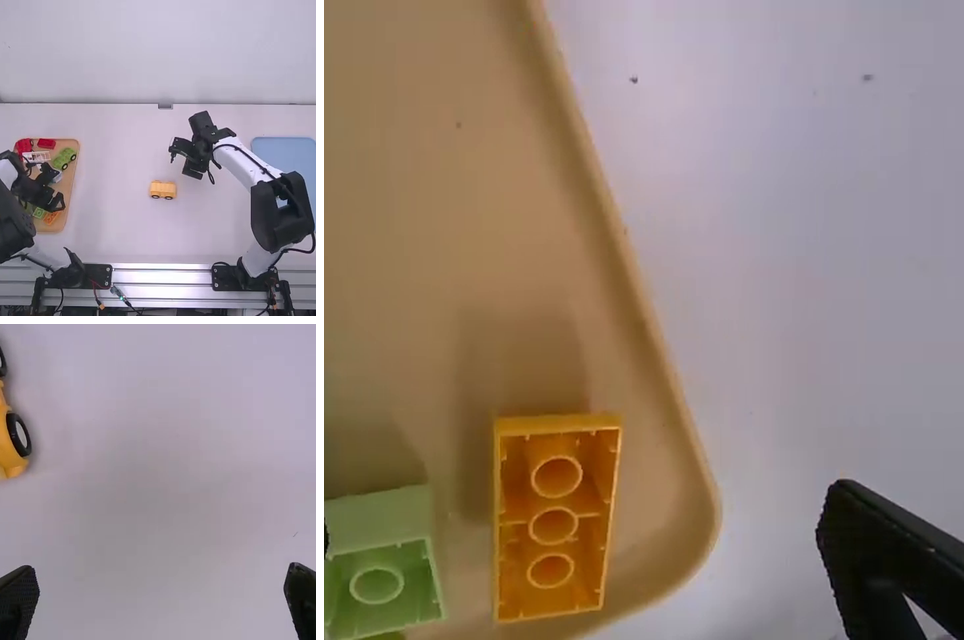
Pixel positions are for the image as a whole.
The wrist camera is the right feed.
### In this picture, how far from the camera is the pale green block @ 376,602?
5.2 inches

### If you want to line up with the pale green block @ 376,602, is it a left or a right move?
left

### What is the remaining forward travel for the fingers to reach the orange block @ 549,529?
1.2 inches

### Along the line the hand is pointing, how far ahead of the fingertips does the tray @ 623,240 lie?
2.3 inches

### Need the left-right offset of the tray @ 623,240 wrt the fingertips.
right 0.5 inches

